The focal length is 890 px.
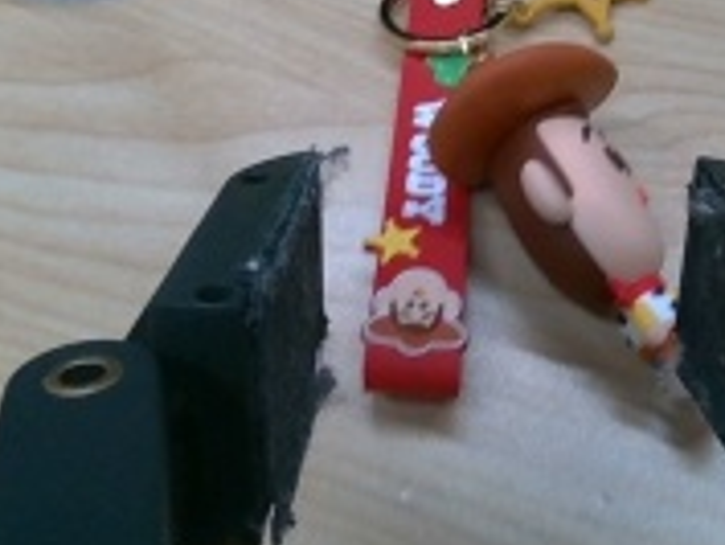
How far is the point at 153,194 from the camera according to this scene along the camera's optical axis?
0.19 metres

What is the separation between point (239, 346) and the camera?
0.08 meters

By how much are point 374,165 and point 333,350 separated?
42mm

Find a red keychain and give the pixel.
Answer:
(489, 186)

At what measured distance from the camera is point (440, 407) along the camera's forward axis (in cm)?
15.8

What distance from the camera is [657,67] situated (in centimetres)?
19.0

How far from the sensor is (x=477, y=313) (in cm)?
16.6

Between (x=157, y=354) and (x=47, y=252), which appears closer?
(x=157, y=354)

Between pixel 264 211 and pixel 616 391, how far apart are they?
88mm

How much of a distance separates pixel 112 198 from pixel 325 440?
7.0 cm

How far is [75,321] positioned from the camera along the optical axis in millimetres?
175

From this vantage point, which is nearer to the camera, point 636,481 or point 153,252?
point 636,481

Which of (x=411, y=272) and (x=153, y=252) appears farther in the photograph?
(x=153, y=252)

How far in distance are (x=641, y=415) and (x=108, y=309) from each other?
101 millimetres

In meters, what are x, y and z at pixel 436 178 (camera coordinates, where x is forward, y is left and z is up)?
(0.174, -0.015, 0.019)

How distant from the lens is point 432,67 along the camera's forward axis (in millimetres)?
190

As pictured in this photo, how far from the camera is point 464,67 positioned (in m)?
0.19

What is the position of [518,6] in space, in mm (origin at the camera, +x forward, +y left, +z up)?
(197, -36, 61)
